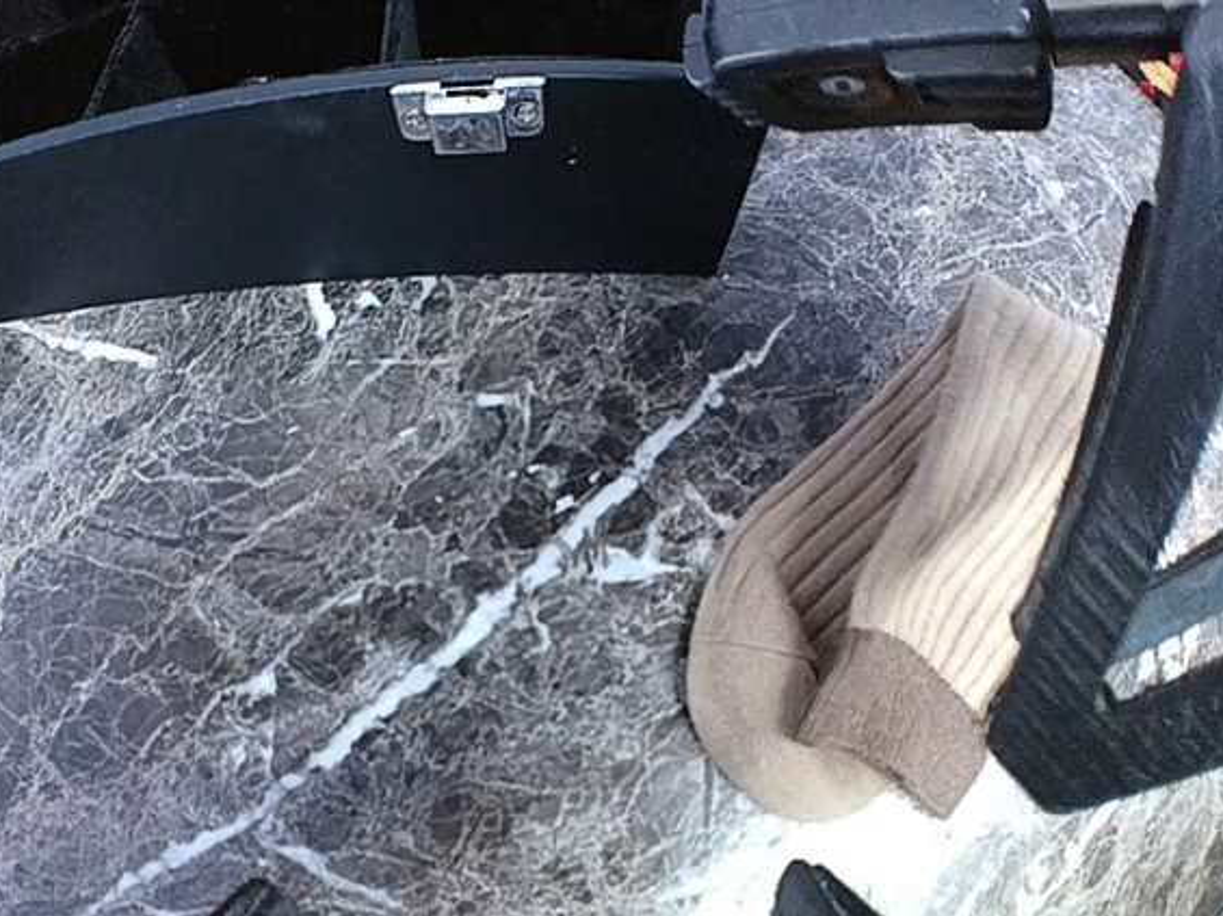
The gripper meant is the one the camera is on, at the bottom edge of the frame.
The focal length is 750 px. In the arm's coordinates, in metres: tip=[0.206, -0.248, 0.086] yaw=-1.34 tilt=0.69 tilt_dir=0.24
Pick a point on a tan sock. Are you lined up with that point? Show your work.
Tan sock: pixel (931, 648)
Where the gripper would land if it went straight down: (538, 830)
Gap right in the picture ≈ 0.092 m
Gap up in the picture ≈ 0.037 m
Picture right, in the arm's axes = (cos(yaw), sin(yaw)) = (cos(-1.34), sin(-1.34)) = (0.229, -0.973)
Picture up, in the arm's axes = (-sin(yaw), cos(yaw)) = (0.973, 0.229)
Move = gap right × picture right + gap up × picture up = 0.092 × (0.229, -0.973) + 0.037 × (0.973, 0.229) = (0.057, -0.081) m
Goal = tip + move = (0.206, -0.248) + (0.057, -0.081) = (0.263, -0.329) m
Distance to move = √(0.057² + (-0.081)²) = 0.099 m
Lined up (within 0.02 m)? 0.099 ≥ 0.02, so no
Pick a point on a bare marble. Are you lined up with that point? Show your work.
Bare marble: pixel (291, 585)
Where the gripper would land if it went straight down: (538, 830)
Gap right in the picture ≈ -0.062 m
Gap up in the picture ≈ 0.060 m
Picture right, in the arm's axes = (cos(yaw), sin(yaw)) = (cos(-1.34), sin(-1.34)) = (0.229, -0.973)
Picture up, in the arm's axes = (-sin(yaw), cos(yaw)) = (0.973, 0.229)
Move = gap right × picture right + gap up × picture up = -0.062 × (0.229, -0.973) + 0.060 × (0.973, 0.229) = (0.044, 0.074) m
Goal = tip + move = (0.206, -0.248) + (0.044, 0.074) = (0.250, -0.174) m
Distance to move = √(0.044² + 0.074²) = 0.086 m
Lined up (within 0.02 m)? 0.086 ≥ 0.02, so no
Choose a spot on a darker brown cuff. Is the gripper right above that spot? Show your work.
Darker brown cuff: pixel (882, 709)
Where the gripper would land if it went straight down: (538, 830)
Gap right in the picture ≈ 0.080 m
Gap up in the picture ≈ 0.024 m
Picture right, in the arm's axes = (cos(yaw), sin(yaw)) = (cos(-1.34), sin(-1.34)) = (0.229, -0.973)
Picture up, in the arm's axes = (-sin(yaw), cos(yaw)) = (0.973, 0.229)
Move = gap right × picture right + gap up × picture up = 0.080 × (0.229, -0.973) + 0.024 × (0.973, 0.229) = (0.042, -0.072) m
Goal = tip + move = (0.206, -0.248) + (0.042, -0.072) = (0.248, -0.320) m
Distance to move = √(0.042² + (-0.072)²) = 0.083 m
Lined up (within 0.02 m)? 0.083 ≥ 0.02, so no
